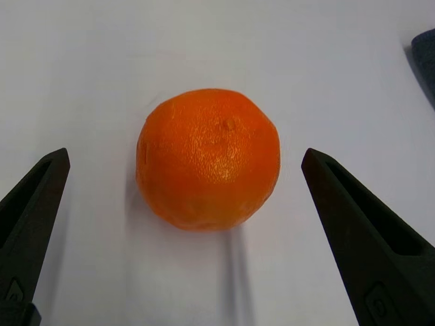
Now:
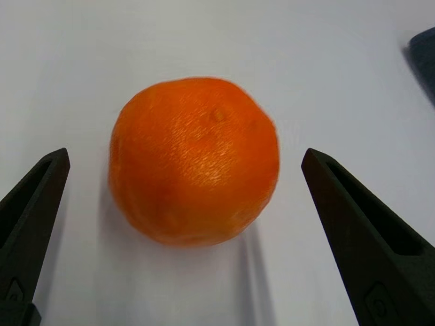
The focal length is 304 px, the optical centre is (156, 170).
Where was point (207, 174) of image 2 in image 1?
[220, 174]
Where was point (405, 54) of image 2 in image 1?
[407, 52]
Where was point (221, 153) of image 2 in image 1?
[231, 156]
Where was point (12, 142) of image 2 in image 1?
[48, 141]
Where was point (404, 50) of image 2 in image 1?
[406, 48]
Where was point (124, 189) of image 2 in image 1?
[151, 185]
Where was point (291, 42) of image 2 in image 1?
[298, 43]
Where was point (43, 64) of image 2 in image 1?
[70, 69]
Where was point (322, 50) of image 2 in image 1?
[326, 51]
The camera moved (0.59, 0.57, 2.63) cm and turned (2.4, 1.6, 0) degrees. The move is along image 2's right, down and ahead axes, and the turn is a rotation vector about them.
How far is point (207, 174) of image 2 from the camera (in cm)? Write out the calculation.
Match in image 1: (220, 174)
Lens distortion: small
Corrected for the turn = (220, 174) rotated by (-2.4, -1.6, 0) degrees = (211, 187)
Shift in y = 187 - 174 = 13 px
Pixels from centre = 187 - 170 = 17 px
Depth = (focal length · move down - pixels from centre · move ahead) / shift = (304 · 0.57 - 17 · 2.63) / 13 = (173.28 - 44.71) / 13 = 128.57 / 13 = 9.9 cm
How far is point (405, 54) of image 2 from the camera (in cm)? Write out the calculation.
Match in image 1: (407, 52)
Lens distortion: small
Corrected for the turn = (407, 52) rotated by (-2.4, -1.6, 0) degrees = (389, 69)
Shift in x = 389 - 405 = -16 px
Pixels from centre = 389 - 156 = 233 px
Depth = (focal length · move right - pixels from centre · move ahead) / shift = (304 · 0.59 - 233 · 2.63) / (-16) = (179.36 - 612.79) / (-16) = -433.43 / (-16) = 27.1 cm
